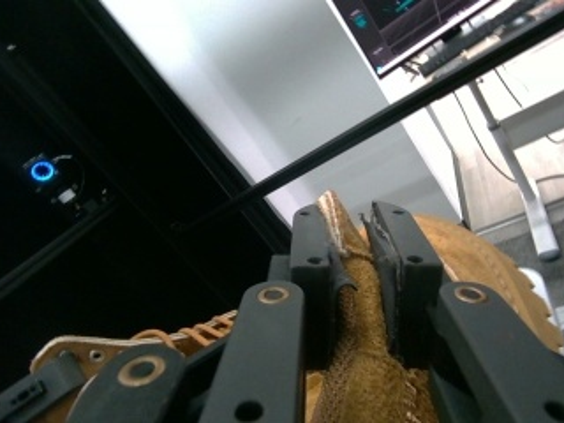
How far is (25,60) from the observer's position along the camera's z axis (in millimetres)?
1269

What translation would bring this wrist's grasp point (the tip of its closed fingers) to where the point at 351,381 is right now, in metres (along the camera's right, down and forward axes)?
(-0.005, 0.027, -0.037)

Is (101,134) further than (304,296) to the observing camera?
Yes

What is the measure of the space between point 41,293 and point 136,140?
0.57m

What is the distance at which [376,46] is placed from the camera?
1.37 metres

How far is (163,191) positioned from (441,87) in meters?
1.02

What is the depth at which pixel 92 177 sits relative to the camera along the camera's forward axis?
132.7 cm

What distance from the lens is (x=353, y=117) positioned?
1.50 meters

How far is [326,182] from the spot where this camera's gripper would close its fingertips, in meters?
1.62

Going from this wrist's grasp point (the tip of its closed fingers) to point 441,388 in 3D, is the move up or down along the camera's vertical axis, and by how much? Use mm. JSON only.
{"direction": "down", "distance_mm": 26}

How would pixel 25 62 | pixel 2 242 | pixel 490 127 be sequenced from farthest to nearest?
1. pixel 490 127
2. pixel 25 62
3. pixel 2 242

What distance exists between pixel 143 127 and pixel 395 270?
1435 mm

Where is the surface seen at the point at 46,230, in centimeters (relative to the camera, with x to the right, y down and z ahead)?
(-69.8, 5.5, 120.6)

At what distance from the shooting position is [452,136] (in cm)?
223.1

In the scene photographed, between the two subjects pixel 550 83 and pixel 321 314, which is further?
pixel 550 83

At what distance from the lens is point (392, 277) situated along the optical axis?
80mm

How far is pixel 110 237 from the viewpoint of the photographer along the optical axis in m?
1.32

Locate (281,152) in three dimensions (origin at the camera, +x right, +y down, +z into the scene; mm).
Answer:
(0, -256, 1667)

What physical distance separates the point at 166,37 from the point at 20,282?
3.192 ft

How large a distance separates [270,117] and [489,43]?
83.9cm

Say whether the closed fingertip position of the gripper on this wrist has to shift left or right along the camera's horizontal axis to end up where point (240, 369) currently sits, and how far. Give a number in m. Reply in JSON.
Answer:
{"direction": "left", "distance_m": 0.025}

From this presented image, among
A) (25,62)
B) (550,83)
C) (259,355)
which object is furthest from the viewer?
(550,83)

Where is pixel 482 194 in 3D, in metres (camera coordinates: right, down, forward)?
(0.974, -0.082, 1.781)

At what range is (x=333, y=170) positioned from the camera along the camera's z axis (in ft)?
5.47

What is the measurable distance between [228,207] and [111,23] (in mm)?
724

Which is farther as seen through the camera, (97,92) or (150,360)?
(97,92)

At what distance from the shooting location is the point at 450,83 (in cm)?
81.8
